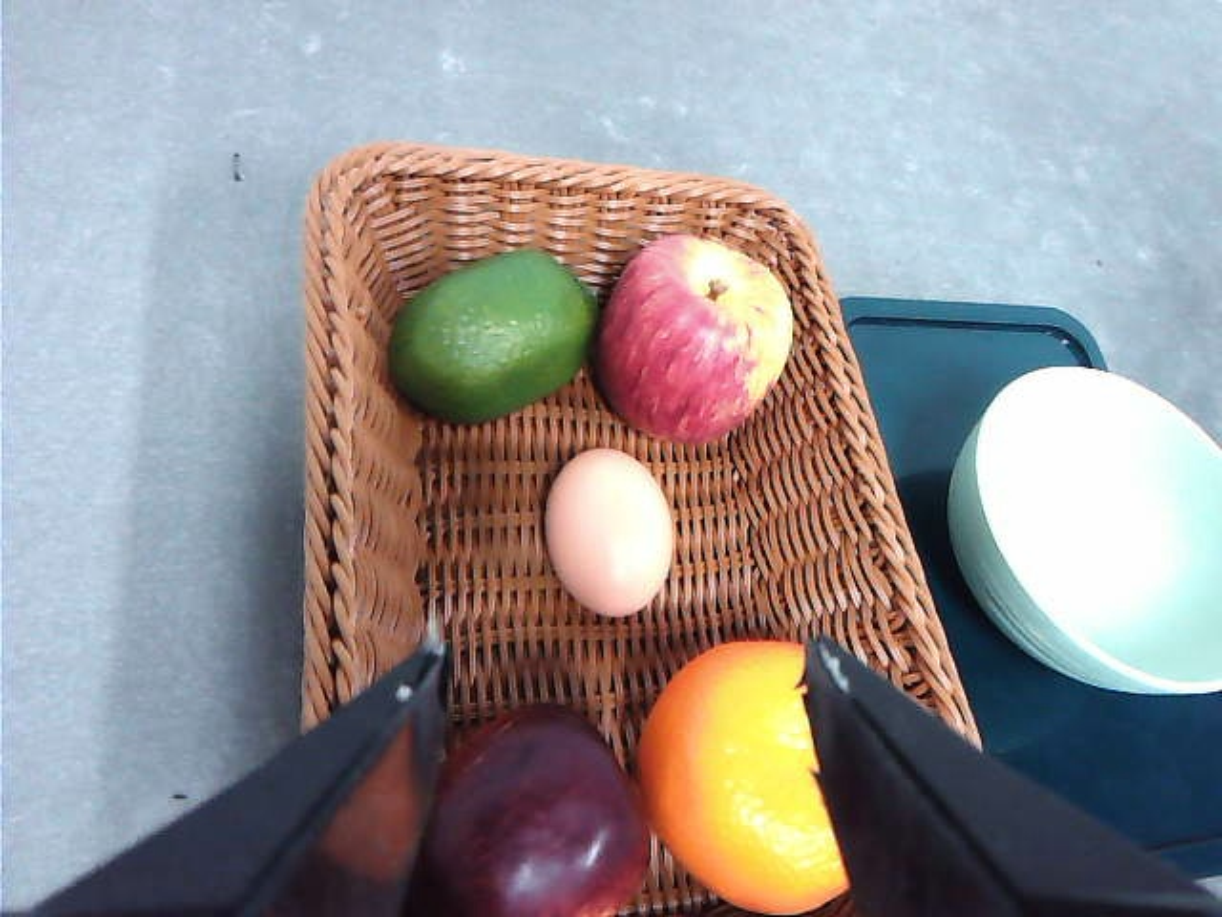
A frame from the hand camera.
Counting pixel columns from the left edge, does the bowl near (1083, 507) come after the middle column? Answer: yes
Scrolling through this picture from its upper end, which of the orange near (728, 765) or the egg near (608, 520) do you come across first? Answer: the egg
